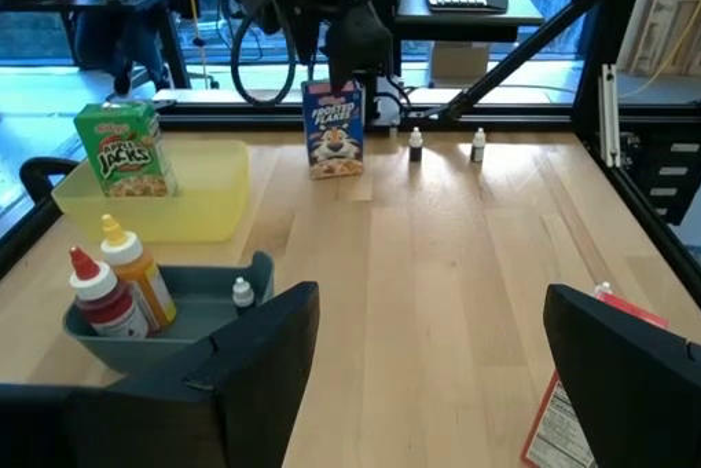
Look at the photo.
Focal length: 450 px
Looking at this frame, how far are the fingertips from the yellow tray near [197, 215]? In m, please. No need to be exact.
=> roughly 0.45 metres
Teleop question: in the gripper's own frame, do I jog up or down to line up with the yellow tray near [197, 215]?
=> down
